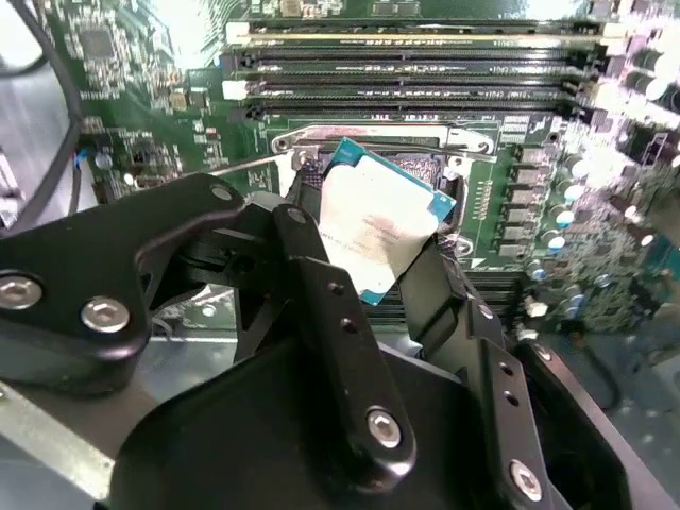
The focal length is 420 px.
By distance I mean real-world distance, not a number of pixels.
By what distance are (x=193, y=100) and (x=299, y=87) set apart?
0.048 meters

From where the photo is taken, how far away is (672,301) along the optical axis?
0.709 feet

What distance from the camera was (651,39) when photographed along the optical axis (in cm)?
17.1

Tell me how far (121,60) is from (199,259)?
0.129 m

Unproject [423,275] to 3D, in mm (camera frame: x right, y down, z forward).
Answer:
(29, 8, 146)

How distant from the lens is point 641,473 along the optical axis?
83 millimetres

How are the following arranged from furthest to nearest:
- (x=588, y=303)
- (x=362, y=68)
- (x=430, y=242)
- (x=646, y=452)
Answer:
(x=588, y=303) > (x=646, y=452) > (x=362, y=68) > (x=430, y=242)

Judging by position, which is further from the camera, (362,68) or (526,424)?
(362,68)

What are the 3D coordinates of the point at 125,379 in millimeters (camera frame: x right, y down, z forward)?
(-31, 19, 62)

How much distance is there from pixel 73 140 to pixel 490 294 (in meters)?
0.221

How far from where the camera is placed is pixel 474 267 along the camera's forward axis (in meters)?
0.234

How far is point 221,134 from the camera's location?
0.196 metres

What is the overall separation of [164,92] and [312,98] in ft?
0.217

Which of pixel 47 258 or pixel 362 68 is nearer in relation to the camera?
pixel 47 258

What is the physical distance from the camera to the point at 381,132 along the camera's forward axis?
7.56 inches

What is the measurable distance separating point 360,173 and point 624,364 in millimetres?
200

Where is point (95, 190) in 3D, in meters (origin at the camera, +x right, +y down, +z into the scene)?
(-0.121, -0.031, 0.208)

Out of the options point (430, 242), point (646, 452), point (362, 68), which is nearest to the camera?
point (430, 242)

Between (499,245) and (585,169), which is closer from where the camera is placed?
(585,169)

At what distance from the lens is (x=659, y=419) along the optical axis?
0.200 m

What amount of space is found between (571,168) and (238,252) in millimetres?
165

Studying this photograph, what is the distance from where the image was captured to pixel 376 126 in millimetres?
191

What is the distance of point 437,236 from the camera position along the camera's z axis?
0.504 ft
